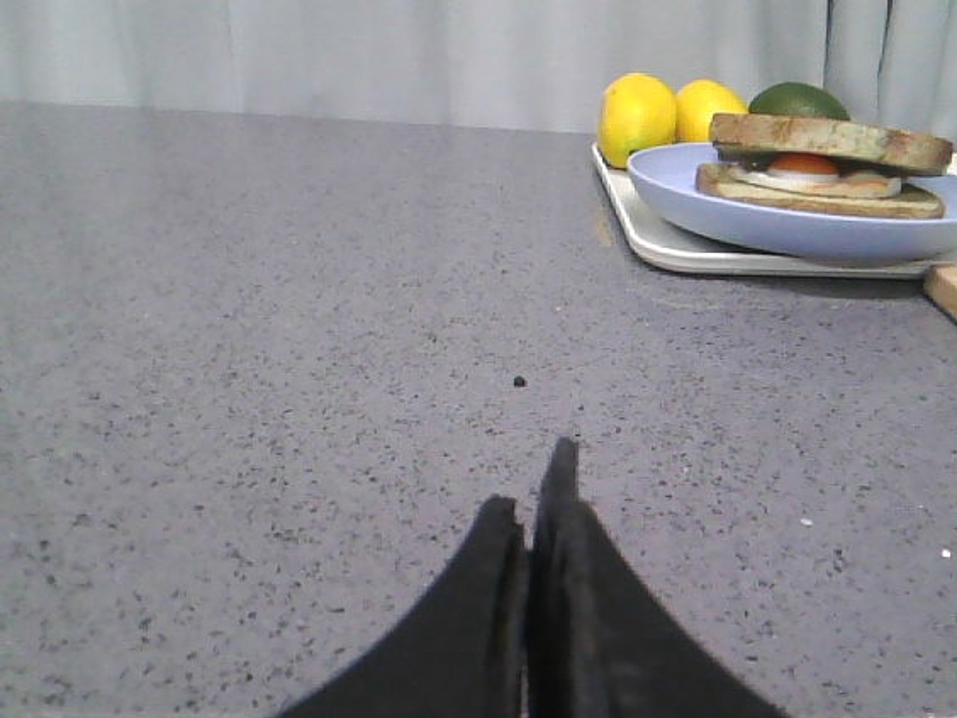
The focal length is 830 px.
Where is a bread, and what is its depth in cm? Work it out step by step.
Position in the image: (744, 136)
Endpoints: (709, 133), (951, 154)
Size in the image = sqrt((951 - 709)^2 + (154 - 133)^2) = 243 px
Actual size ≈ 13.8 cm
Distance = focal length * actual size / size in the image = 830 * 13.8 / 243 = 47.1 cm
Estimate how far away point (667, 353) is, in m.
0.382
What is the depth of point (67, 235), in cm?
46.7
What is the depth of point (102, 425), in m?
0.304
